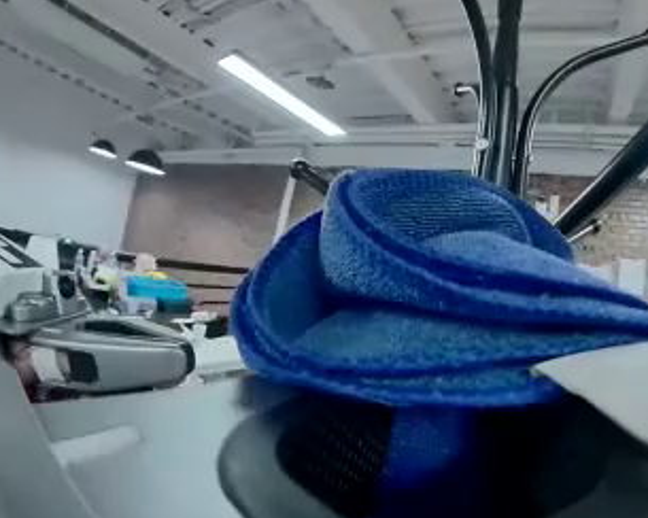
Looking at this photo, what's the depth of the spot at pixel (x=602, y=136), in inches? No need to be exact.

61 in

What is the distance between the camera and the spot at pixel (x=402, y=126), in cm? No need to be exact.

253 cm

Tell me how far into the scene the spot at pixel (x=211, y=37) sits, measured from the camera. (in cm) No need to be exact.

247 cm

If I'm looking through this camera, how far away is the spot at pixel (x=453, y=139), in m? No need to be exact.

2.47 m

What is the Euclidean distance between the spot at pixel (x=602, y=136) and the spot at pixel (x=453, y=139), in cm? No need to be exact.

126 cm

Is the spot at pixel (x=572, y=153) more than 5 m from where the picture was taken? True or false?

false

